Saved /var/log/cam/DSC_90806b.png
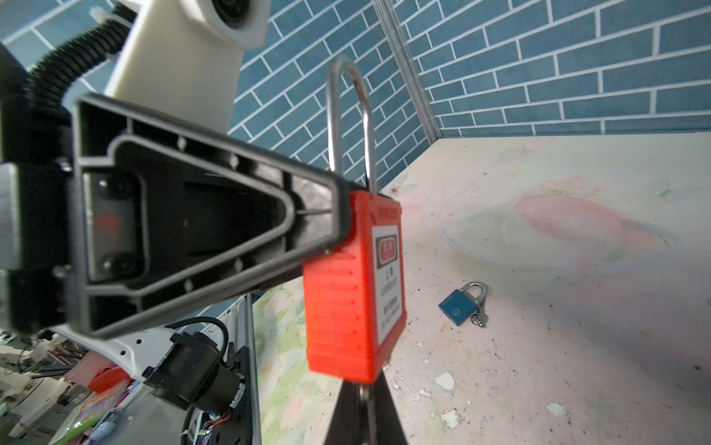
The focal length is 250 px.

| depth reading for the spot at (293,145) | 0.66 meters |
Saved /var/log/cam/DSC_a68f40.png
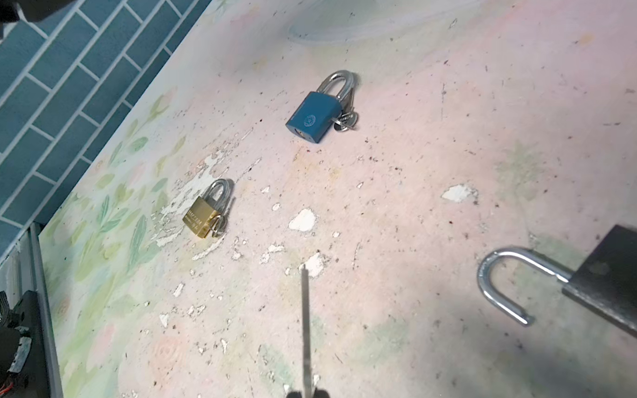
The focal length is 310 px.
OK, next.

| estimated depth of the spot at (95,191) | 0.46 meters |
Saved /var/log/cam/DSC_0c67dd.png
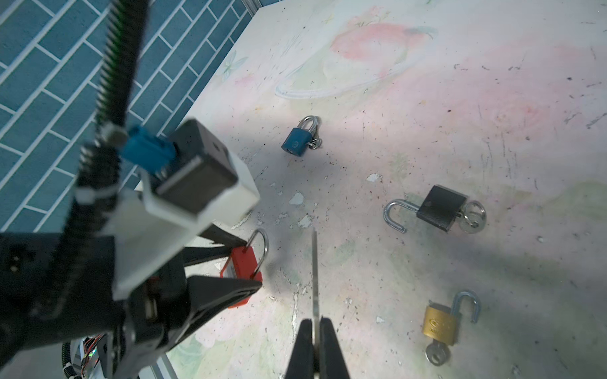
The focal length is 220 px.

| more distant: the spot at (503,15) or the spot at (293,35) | the spot at (293,35) |
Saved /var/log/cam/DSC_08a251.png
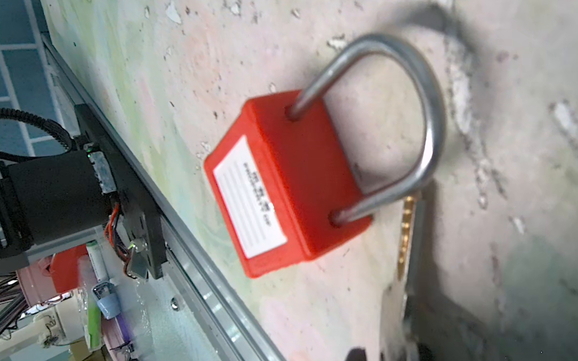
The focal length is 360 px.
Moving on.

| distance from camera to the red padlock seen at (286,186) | 0.09 meters |
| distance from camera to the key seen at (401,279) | 0.08 meters |
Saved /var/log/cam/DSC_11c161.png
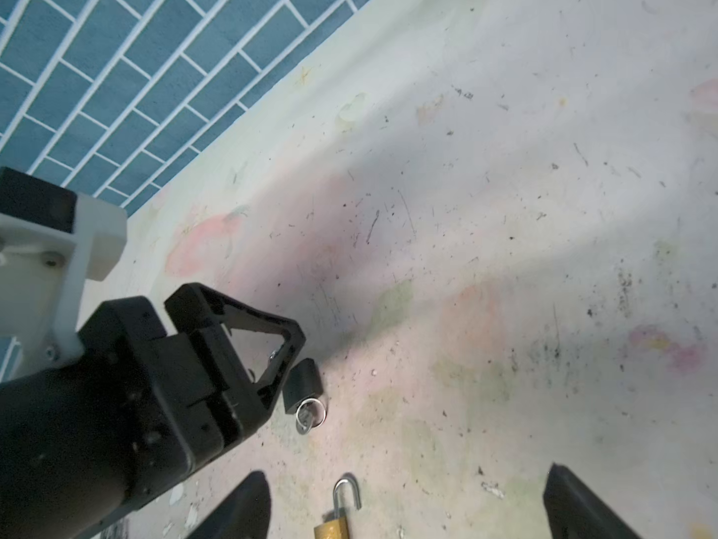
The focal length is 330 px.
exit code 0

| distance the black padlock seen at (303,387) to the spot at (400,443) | 0.09 meters |
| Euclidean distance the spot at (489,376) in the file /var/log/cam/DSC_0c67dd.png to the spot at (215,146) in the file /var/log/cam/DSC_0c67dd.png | 0.22 meters |
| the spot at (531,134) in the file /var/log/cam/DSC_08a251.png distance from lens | 0.05 meters |
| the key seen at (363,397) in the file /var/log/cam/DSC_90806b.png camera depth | 0.08 meters |
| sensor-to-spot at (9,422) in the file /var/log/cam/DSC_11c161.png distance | 0.11 meters |
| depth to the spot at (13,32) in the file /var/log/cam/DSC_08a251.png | 0.56 meters |
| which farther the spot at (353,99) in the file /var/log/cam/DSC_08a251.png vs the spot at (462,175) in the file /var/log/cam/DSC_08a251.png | the spot at (353,99) in the file /var/log/cam/DSC_08a251.png |
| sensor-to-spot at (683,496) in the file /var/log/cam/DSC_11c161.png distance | 0.11 meters |
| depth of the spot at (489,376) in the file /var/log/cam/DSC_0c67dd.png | 0.14 meters |
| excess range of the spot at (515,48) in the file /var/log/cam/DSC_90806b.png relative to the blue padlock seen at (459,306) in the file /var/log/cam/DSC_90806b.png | 0.16 meters |
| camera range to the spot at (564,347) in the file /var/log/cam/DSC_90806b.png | 0.25 meters |
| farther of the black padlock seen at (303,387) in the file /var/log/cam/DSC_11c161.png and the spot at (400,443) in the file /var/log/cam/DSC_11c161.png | the black padlock seen at (303,387) in the file /var/log/cam/DSC_11c161.png |
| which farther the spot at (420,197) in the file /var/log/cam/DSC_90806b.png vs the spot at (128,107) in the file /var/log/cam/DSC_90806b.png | the spot at (420,197) in the file /var/log/cam/DSC_90806b.png |
